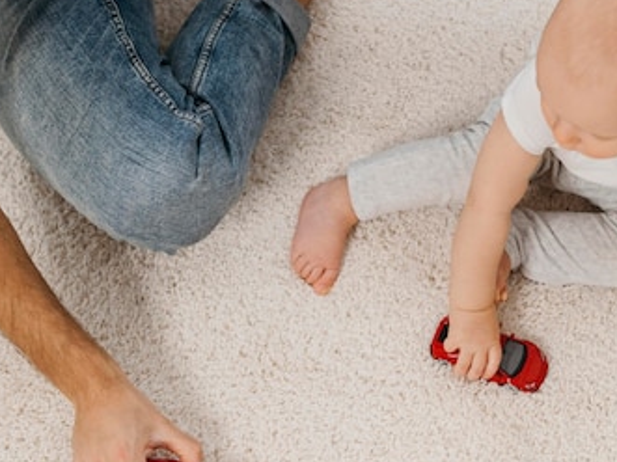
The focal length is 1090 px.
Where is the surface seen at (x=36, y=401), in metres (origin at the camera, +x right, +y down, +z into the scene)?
(-0.29, 0.18, 1.17)

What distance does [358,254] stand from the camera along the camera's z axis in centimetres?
121

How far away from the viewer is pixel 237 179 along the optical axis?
3.64 ft

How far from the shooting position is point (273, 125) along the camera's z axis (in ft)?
4.15

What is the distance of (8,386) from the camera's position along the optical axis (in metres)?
1.18

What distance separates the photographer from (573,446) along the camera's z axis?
1113 millimetres

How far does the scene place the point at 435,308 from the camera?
1.18 meters

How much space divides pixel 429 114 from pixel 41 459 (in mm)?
573

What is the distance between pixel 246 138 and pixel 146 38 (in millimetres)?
140

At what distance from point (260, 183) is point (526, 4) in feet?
1.26

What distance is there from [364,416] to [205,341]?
0.19 metres

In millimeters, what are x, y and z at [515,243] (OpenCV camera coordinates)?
(218, 13, 1143)

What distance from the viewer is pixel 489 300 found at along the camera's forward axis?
109cm

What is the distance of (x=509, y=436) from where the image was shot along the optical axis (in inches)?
44.2

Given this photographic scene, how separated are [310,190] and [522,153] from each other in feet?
1.05

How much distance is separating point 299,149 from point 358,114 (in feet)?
0.27

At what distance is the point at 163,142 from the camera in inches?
41.3

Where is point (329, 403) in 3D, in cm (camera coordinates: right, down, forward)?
(2, 18, 115)
